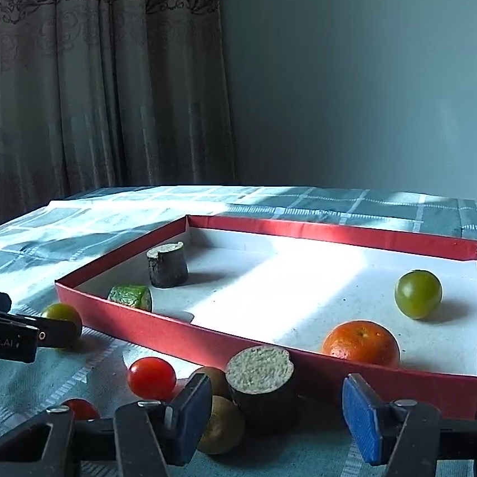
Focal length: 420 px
If I drew a straight line from the green tomato at pixel 419,290 to the red cherry tomato at pixel 150,378, how long would it be?
Approx. 18.3 cm.
The orange at pixel 360,340 — real length?
Approx. 3.9 cm.
Work out how far the red cherry tomato at pixel 150,378 is from the camera's viewpoint.
Approx. 21.9 cm.
